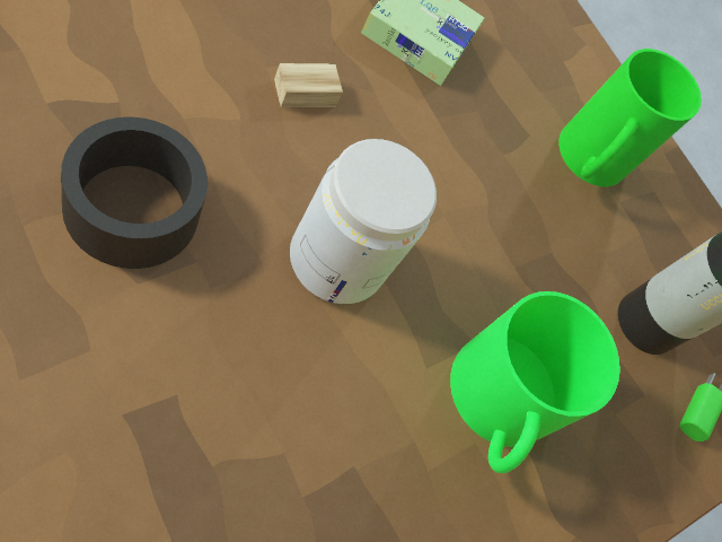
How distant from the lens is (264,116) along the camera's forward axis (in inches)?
26.28

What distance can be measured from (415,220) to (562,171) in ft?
0.917

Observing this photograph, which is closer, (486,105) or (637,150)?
(637,150)

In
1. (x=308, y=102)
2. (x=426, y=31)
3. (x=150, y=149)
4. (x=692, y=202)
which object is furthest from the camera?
(x=692, y=202)

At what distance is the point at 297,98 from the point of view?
0.671 meters

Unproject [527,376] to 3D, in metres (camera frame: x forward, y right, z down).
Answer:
(0.634, 0.133, 0.084)

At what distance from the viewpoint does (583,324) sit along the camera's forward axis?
0.586 m

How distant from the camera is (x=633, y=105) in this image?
0.667 metres

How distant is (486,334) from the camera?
575 millimetres

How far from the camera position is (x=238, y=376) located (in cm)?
56.4

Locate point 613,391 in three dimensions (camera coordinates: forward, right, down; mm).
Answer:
(551, 175, 83)

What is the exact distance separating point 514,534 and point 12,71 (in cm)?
51.5

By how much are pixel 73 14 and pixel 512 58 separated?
412 mm

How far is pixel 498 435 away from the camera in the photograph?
580mm

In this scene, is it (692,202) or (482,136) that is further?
(692,202)

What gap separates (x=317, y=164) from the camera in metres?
0.664

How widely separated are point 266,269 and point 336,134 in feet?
0.484

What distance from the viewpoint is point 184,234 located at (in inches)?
22.19

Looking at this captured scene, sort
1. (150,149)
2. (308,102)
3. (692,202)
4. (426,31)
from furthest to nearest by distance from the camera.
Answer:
(692,202), (426,31), (308,102), (150,149)

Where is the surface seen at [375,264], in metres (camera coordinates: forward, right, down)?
(0.549, 0.010, -0.004)

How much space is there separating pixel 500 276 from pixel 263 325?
0.212 m

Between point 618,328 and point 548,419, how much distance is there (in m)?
0.183

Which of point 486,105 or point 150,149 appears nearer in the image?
point 150,149
